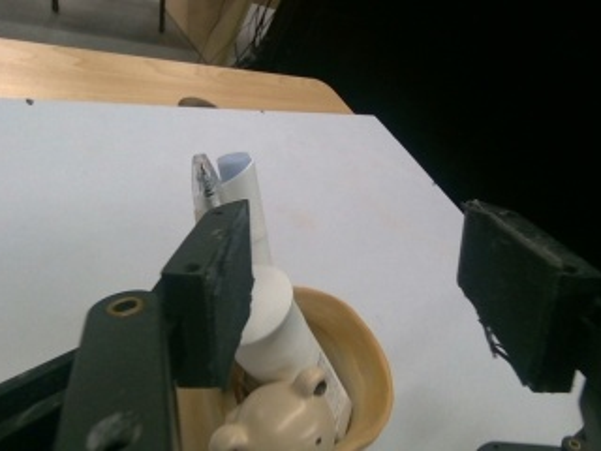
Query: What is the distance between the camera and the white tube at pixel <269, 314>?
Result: 4.3 in
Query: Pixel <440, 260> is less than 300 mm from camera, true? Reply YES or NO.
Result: NO
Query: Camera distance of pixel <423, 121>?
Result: 44.2 in
